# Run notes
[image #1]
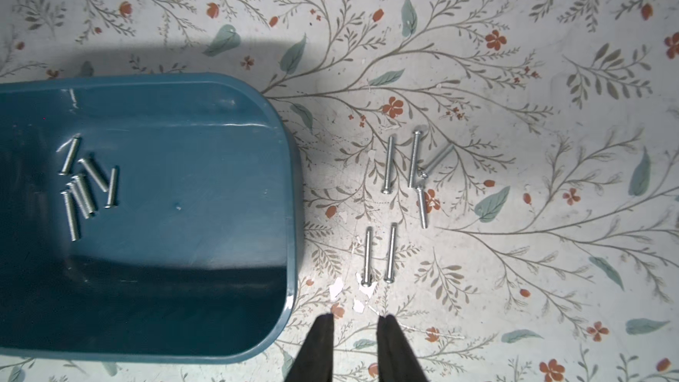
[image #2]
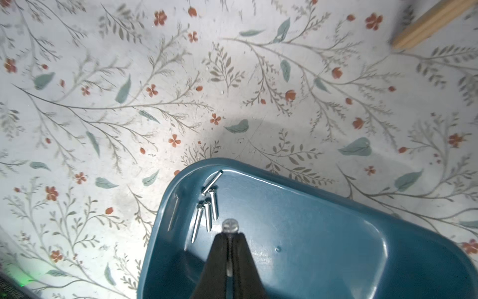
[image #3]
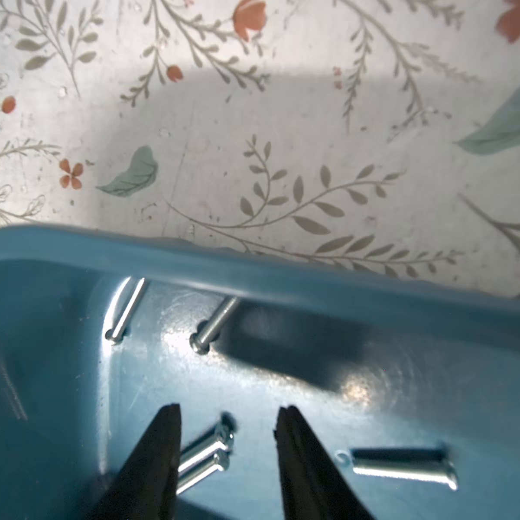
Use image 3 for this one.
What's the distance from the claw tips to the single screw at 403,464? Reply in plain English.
Something like 7 centimetres.

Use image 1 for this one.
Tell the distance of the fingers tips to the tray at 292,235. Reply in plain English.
7 centimetres from the fingertips.

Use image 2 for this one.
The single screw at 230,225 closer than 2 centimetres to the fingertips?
Yes.

